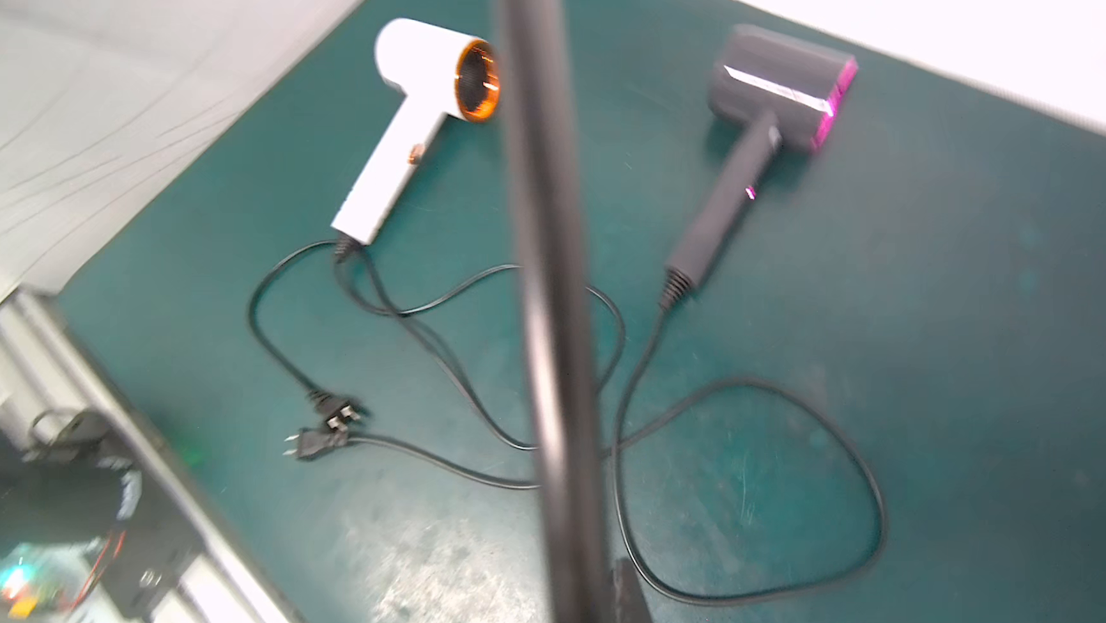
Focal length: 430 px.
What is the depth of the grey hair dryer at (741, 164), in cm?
36.7
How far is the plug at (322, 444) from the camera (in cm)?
38.8
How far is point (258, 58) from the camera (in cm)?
55.9
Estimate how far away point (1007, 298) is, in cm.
36.2
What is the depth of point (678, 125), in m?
0.47
